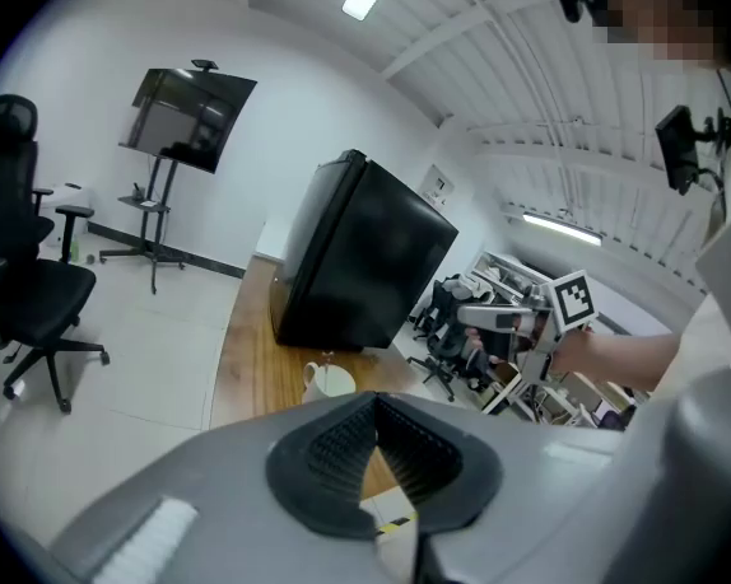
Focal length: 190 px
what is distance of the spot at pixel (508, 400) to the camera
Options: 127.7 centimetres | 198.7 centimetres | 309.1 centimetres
198.7 centimetres
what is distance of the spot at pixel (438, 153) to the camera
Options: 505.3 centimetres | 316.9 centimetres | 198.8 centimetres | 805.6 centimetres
198.8 centimetres
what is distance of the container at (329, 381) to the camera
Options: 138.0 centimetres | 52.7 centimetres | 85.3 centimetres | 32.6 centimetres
32.6 centimetres
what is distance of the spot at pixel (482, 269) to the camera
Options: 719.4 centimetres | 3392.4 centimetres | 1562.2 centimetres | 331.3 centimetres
331.3 centimetres
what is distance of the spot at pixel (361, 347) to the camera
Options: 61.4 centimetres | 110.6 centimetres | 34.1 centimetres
61.4 centimetres
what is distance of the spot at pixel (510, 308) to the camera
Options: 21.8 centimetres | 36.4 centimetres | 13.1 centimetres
21.8 centimetres
